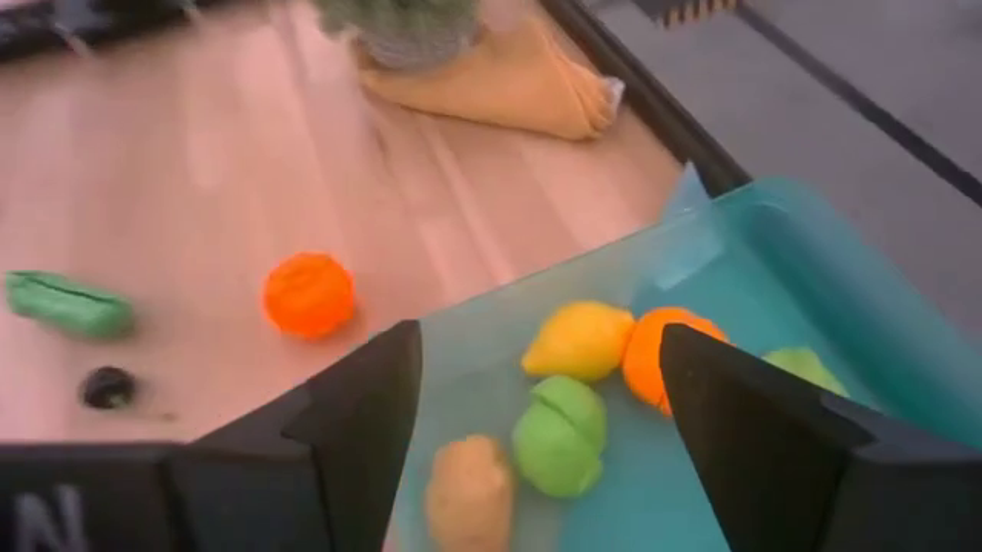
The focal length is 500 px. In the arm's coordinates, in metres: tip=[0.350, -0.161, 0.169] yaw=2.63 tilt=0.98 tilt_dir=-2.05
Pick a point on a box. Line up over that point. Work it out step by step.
Box: pixel (860, 328)
Spot straight below the gripper: (531, 505)
Error right in the picture ≈ 0.178 m
Error up in the picture ≈ 0.077 m
Picture right, in the arm's axes = (cos(yaw), sin(yaw)) = (cos(2.63), sin(2.63)) = (-0.872, 0.490)
Picture up, in the arm's axes = (-sin(yaw), cos(yaw)) = (-0.490, -0.872)
Move = error right × picture right + error up × picture up = 0.178 × (-0.872, 0.490) + 0.077 × (-0.490, -0.872) = (-0.193, 0.020) m
Goal = tip + move = (0.350, -0.161) + (-0.193, 0.020) = (0.157, -0.141) m
Length of the move = √((-0.193)² + 0.020²) = 0.194 m
Lined up already (within 0.02 m)? 0.194 ≥ 0.02, so no
